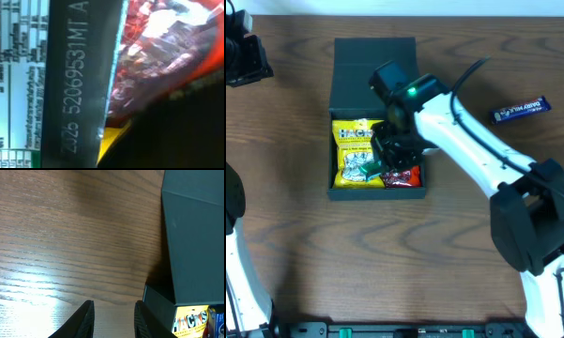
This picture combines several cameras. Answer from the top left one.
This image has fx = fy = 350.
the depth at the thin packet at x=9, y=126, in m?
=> 0.074 m.
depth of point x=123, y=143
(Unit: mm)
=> 144 mm.
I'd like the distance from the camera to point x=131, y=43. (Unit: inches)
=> 3.7 in.
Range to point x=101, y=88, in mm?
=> 73 mm.
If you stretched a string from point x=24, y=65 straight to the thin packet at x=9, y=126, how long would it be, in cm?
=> 1.5 cm.
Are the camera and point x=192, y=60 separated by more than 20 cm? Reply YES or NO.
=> NO.
